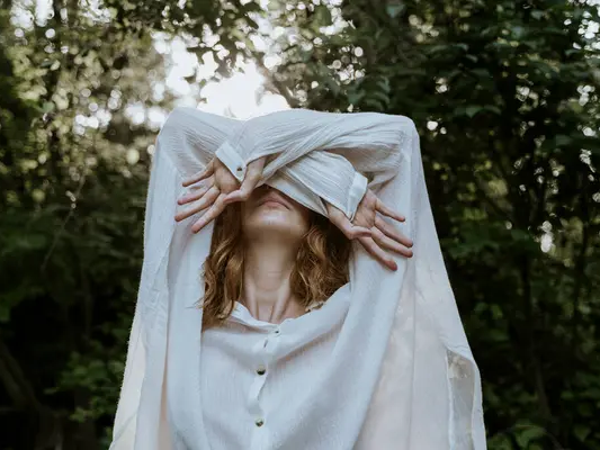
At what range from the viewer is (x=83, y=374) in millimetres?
3488

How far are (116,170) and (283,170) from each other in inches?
92.2

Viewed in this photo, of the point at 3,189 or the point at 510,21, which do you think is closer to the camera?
the point at 510,21

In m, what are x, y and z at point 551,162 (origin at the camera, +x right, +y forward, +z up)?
(0.93, 3.35, 0.23)

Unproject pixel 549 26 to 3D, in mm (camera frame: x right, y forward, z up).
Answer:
(833, 3006, 663)

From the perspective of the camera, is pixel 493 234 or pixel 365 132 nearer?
pixel 365 132

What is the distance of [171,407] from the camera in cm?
176

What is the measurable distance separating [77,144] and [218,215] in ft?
7.11

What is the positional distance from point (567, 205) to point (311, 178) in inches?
70.8

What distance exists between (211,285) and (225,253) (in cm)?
8

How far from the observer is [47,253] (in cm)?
361

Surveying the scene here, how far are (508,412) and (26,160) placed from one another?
7.27 ft

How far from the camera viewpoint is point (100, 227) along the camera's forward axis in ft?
12.4

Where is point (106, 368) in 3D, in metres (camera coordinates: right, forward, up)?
(-0.77, 3.57, -0.57)

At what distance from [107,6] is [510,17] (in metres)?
1.57

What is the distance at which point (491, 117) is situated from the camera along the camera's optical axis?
3.29 metres

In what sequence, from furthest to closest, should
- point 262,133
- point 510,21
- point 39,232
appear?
point 39,232 → point 510,21 → point 262,133

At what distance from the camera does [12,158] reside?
12.6 ft

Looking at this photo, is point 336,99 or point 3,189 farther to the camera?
point 3,189

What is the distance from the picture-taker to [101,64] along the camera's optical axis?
3.74 metres

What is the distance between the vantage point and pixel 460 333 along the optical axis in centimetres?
187

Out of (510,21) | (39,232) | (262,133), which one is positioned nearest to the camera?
(262,133)

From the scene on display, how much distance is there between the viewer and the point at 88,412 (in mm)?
3482
